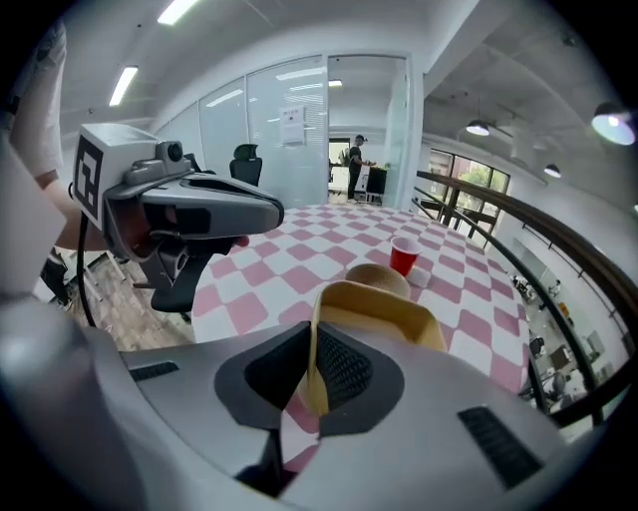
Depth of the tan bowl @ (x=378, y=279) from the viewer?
296 millimeters
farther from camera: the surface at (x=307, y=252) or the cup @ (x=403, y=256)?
the surface at (x=307, y=252)
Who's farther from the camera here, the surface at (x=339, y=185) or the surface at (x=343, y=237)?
the surface at (x=339, y=185)
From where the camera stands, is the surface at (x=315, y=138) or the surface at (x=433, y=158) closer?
the surface at (x=315, y=138)
